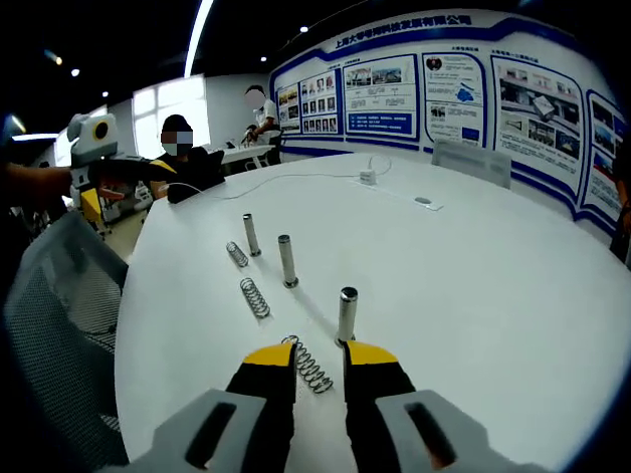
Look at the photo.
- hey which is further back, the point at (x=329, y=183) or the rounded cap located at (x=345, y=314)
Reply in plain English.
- Out of the point at (x=329, y=183) and the rounded cap located at (x=345, y=314), the one further from the camera is the point at (x=329, y=183).
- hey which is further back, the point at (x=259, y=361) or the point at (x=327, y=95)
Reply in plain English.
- Out of the point at (x=259, y=361) and the point at (x=327, y=95), the one further from the camera is the point at (x=327, y=95).
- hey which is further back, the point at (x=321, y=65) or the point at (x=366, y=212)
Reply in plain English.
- Out of the point at (x=321, y=65) and the point at (x=366, y=212), the one further from the camera is the point at (x=321, y=65).
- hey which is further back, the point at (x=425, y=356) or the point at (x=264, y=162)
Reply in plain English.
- Out of the point at (x=425, y=356) and the point at (x=264, y=162), the one further from the camera is the point at (x=264, y=162).
